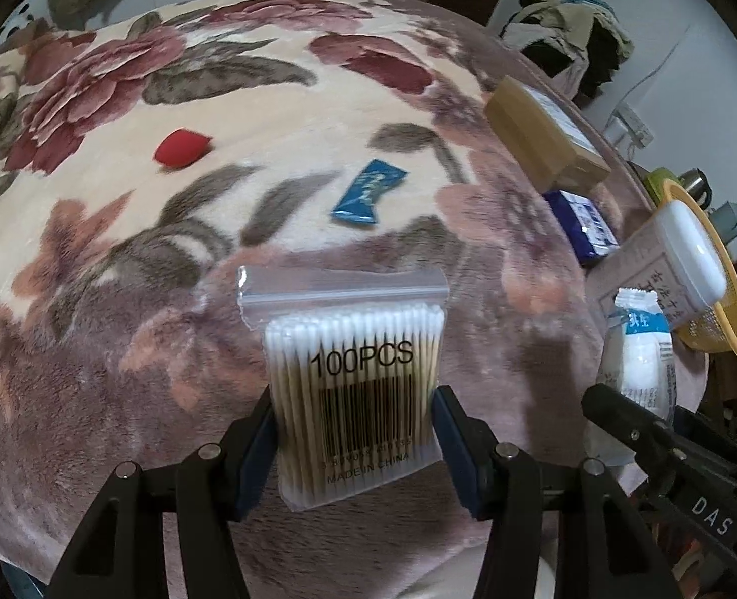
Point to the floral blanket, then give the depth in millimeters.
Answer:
(113, 280), 176 millimeters

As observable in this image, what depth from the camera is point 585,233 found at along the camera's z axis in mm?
276

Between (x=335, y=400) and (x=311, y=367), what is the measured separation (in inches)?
0.57

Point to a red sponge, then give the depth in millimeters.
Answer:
[181, 148], 226 millimeters

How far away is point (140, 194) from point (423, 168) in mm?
273

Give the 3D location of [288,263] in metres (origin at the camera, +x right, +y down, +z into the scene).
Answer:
(-0.057, -0.026, 0.218)

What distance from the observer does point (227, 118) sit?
0.273 meters

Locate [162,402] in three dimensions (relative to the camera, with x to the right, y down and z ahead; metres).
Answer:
(-0.141, 0.069, 0.169)

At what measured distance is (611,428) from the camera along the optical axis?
9.9 centimetres

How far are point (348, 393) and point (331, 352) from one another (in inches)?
0.61

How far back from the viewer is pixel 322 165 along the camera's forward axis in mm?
255

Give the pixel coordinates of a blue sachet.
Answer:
(368, 193)

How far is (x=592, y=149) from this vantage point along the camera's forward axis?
283mm

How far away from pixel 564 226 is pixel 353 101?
27.6 cm

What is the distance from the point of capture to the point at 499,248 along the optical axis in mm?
251

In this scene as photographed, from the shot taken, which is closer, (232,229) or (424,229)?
(232,229)

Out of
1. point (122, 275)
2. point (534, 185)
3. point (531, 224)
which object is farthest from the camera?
point (534, 185)

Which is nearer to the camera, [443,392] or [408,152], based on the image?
[443,392]

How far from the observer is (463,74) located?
409mm

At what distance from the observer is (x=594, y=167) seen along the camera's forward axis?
270 mm
